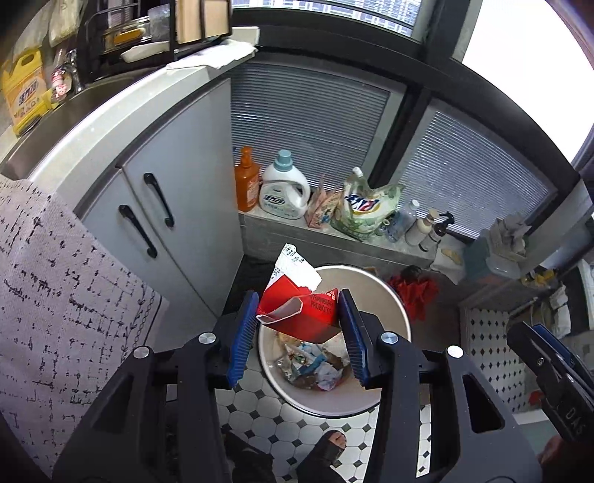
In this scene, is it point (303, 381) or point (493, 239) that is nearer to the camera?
point (303, 381)

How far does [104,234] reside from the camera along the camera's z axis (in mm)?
208

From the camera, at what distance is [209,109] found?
0.38 metres

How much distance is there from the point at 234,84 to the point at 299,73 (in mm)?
198

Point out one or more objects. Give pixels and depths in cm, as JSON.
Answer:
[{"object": "red carton", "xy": [316, 316], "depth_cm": 9.3}, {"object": "round white bin", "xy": [390, 300], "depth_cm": 35.6}, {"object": "grey cabinet", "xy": [178, 207], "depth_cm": 38.7}]

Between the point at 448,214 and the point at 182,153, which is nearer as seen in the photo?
the point at 182,153

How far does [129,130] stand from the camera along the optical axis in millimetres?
191

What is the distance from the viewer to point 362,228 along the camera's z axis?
0.75m

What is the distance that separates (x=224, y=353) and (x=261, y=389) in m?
0.96

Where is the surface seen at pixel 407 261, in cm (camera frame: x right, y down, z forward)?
(45.7, 9.6, 86.4)

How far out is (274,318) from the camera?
0.10 m

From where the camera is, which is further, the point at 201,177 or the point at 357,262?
the point at 357,262

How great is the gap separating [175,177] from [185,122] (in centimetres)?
9.7

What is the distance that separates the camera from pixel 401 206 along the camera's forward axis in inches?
30.19

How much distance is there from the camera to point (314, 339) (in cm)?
11.1

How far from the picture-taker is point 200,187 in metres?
0.45

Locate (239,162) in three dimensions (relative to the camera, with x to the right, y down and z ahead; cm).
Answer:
(-18.6, -24.4, 70.1)

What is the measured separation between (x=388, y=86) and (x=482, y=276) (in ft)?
2.61
